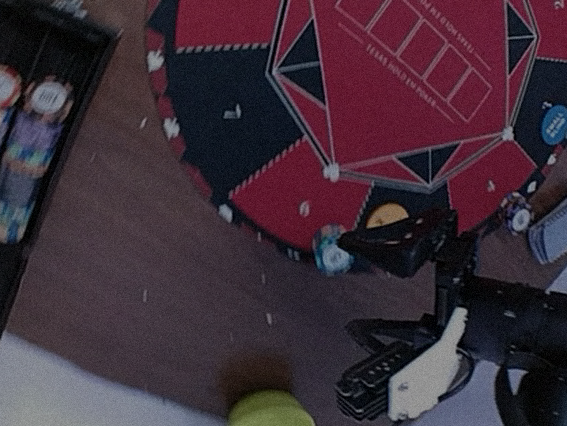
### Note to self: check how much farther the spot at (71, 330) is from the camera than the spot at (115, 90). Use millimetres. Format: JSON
{"answer_mm": 96}

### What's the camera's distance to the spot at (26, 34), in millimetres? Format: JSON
{"answer_mm": 305}

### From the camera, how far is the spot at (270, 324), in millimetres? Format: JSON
{"answer_mm": 504}

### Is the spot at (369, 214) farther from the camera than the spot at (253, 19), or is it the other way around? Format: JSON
{"answer": "spot at (369, 214)"}

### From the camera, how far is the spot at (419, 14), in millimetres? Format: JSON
{"answer_mm": 379}

